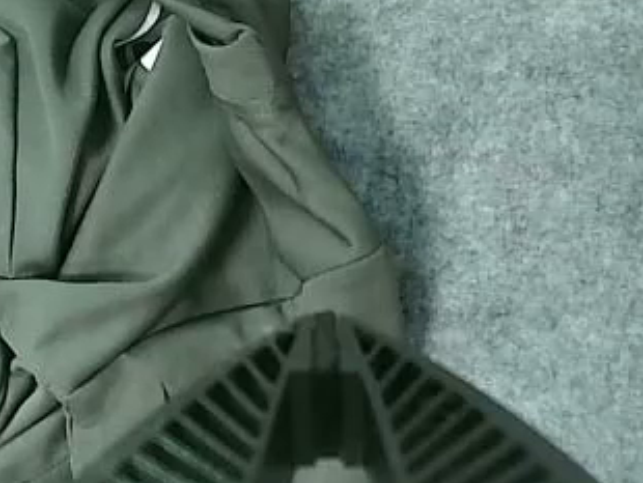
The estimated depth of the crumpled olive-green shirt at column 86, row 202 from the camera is 296 mm.
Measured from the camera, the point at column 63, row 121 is 293 mm away.
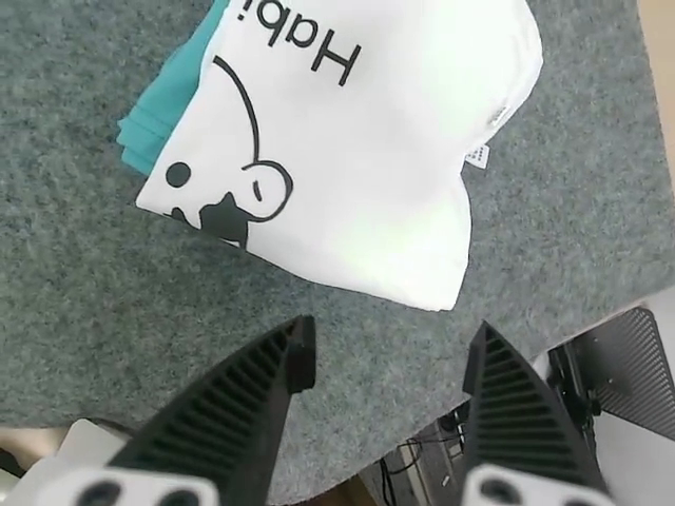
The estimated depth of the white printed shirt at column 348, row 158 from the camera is 210 mm.
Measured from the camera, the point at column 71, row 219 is 243 mm away.
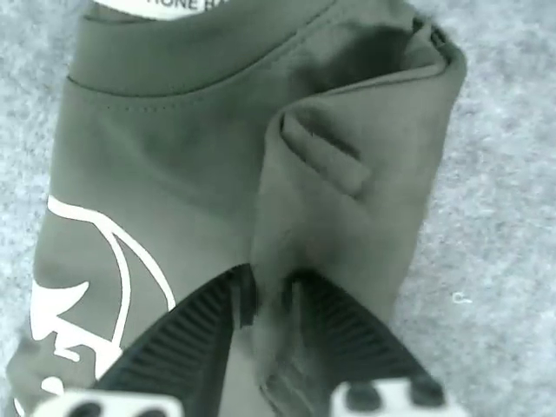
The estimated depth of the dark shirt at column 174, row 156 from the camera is 138 mm.
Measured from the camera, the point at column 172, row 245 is 147 mm away.
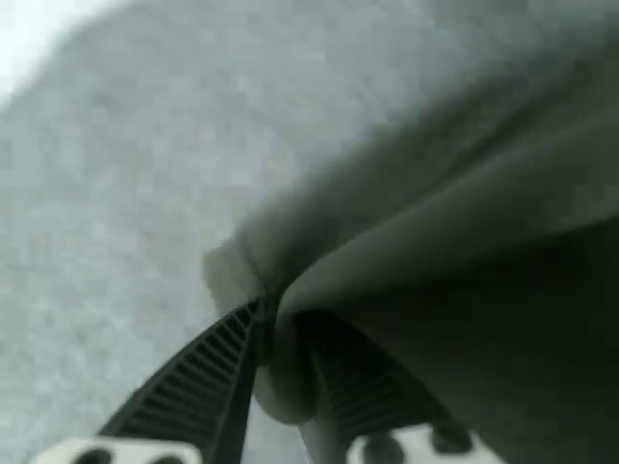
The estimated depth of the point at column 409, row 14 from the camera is 146 mm.
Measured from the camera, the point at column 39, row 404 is 201 mm away.
